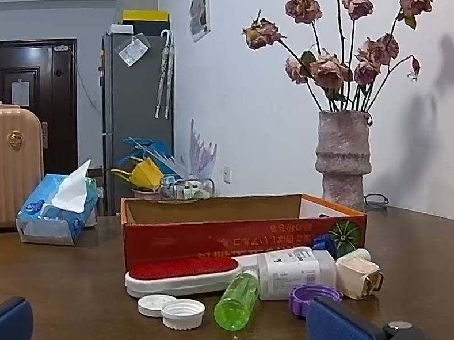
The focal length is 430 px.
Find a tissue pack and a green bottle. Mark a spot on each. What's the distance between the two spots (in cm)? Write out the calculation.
Tissue pack: pixel (58, 211), depth ≈ 67.4 cm
Green bottle: pixel (237, 301), depth ≈ 37.8 cm
Offset across the image ≈ 24.9 cm
Depth offset = 67.4 - 37.8 = 29.6 cm
Total distance = sqrt(offset across the image^2 + depth offset^2) = sqrt(24.9^2 + 29.6^2) = 38.7 cm
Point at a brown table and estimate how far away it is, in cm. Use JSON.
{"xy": [58, 317], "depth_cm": 40.8}
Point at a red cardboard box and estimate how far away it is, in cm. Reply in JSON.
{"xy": [231, 234], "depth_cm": 52.7}
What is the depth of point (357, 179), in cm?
94.7
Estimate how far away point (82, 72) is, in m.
4.95
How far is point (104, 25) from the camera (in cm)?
494.1
